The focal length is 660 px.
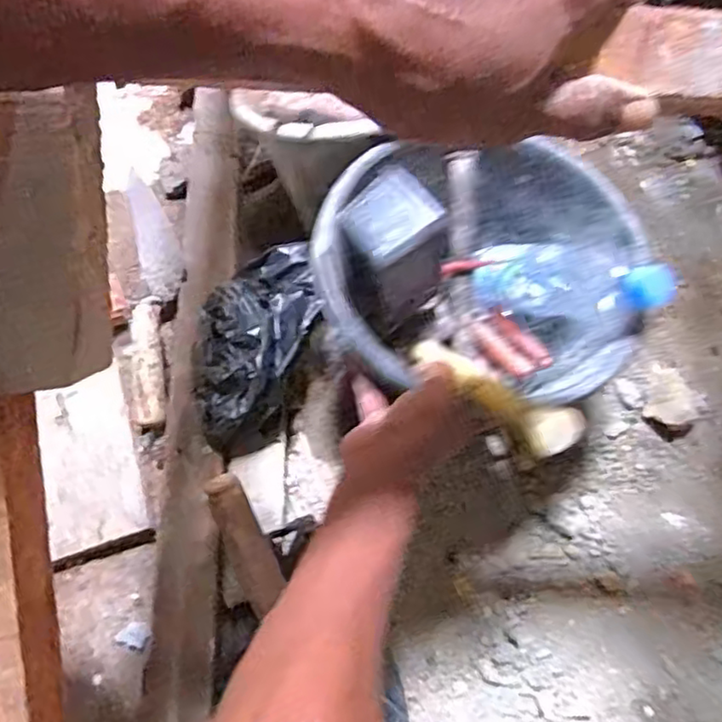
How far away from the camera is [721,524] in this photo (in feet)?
2.198

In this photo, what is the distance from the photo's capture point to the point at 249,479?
2.063 ft

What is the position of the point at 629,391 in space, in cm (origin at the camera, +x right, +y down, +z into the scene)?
(29.1, 3.3, 71.1)

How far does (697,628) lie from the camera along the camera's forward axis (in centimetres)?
62.7

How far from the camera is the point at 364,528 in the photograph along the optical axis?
0.404 metres

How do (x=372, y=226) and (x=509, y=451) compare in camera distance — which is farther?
(x=509, y=451)

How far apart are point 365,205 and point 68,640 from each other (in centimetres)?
47.9

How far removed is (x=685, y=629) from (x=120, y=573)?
0.546 metres

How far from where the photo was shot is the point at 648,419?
0.695m

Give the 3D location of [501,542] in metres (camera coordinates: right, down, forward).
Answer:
(0.139, 0.179, 0.649)

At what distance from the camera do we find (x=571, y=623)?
0.623m

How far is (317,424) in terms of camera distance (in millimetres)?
695

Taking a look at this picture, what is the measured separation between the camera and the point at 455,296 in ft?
2.087

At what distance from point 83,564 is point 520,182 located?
565mm

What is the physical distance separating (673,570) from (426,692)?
0.891 ft

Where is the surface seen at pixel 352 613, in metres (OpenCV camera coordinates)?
(-0.004, 0.139, 0.362)

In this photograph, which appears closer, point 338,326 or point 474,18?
point 474,18

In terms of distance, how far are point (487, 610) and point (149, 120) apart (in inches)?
27.85

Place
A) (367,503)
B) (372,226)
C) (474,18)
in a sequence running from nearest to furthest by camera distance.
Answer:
1. (474,18)
2. (367,503)
3. (372,226)

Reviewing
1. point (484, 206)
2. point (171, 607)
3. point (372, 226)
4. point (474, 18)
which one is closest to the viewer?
point (474, 18)

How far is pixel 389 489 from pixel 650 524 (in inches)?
14.76

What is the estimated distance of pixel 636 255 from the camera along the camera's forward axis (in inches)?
22.15

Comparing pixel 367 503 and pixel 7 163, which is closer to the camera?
pixel 7 163
